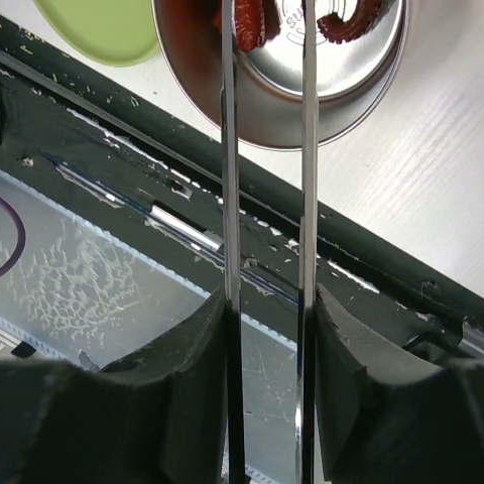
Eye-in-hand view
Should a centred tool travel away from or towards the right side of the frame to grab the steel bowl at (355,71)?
Towards
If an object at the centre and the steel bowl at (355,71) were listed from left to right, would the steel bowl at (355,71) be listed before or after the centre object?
After
